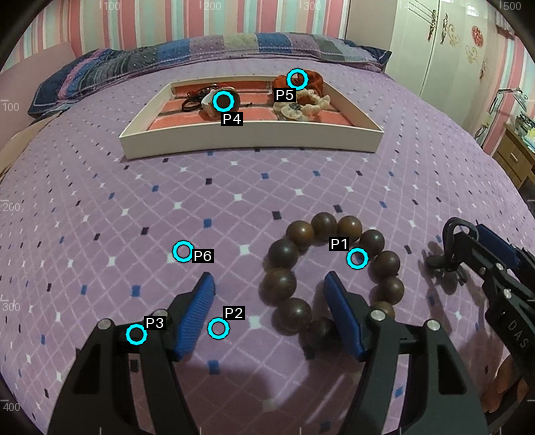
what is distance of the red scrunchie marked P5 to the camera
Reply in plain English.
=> The camera is separated from the red scrunchie marked P5 by 303 millimeters.
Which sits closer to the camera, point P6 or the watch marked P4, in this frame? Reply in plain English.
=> Of the two, point P6 and the watch marked P4, the one nearest the camera is point P6.
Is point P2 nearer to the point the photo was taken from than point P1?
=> Yes.
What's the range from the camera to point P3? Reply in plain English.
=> Looking through the camera, point P3 is about 54 millimeters away.
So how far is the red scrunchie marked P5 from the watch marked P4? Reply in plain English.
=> The direct distance between the red scrunchie marked P5 and the watch marked P4 works out to 150 millimeters.
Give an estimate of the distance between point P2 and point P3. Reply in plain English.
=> Measured in 3D, the distance from point P2 to point P3 is 56 millimeters.
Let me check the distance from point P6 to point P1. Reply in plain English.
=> Going straight from point P6 to point P1 covers 123 millimeters.
